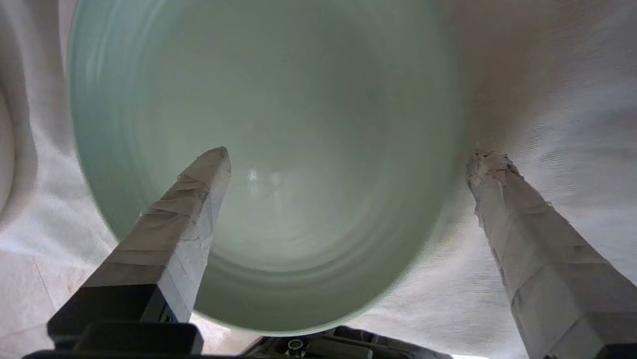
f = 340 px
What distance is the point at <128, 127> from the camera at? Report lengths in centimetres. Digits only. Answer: 18.5
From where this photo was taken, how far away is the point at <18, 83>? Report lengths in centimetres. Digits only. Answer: 21.0
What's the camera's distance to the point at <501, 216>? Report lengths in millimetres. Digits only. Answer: 93
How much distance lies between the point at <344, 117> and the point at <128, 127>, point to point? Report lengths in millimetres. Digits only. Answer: 120
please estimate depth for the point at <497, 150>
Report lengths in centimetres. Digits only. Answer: 12.2
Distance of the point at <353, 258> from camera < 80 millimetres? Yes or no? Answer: no
